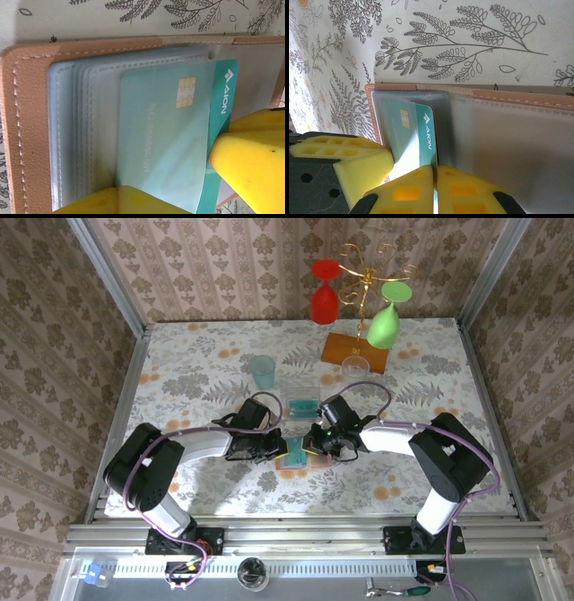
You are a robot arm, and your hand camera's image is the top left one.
How far apart sideways are the gripper tips and the teal card @ (166, 137), and in what direction, in cm? Tell me briefly.
About 1.7 centimeters right.
From the fingertips, how would one move along the gripper's axes to arrive at the card holder @ (30, 144), in cm? Answer in a sentence.
The move is 2.5 centimeters left, 3.0 centimeters up and 0.8 centimeters back.
My hand camera: how far up or down to the teal card @ (166, 137) from my aim, in cm? Answer in a sentence.
You need 1.8 centimeters up.
Depth reading at the teal card @ (166, 137), in cm? Answer in a sentence.
The camera is 9.7 centimeters from the teal card @ (166, 137).
